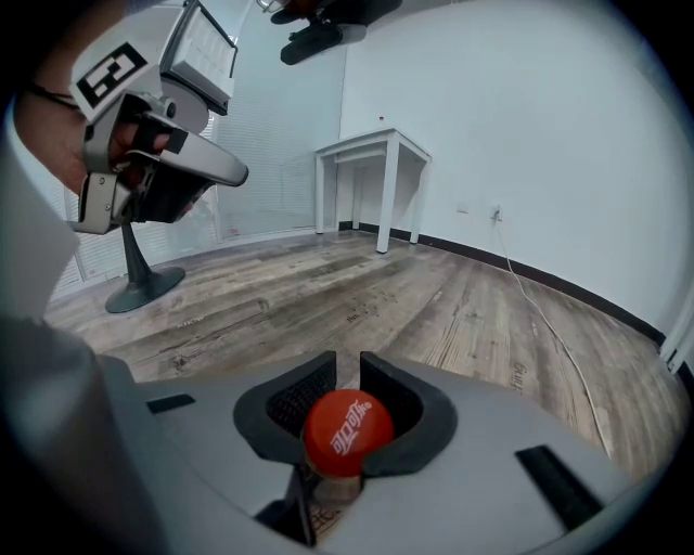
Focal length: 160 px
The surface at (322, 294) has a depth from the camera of 55.2 centimetres.
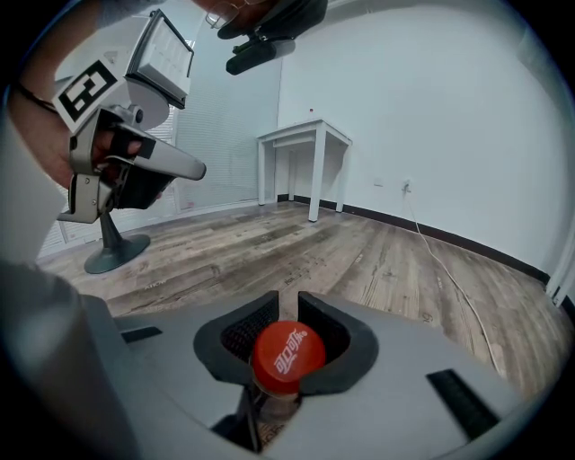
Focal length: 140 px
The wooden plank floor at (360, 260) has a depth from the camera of 57.1 centimetres.
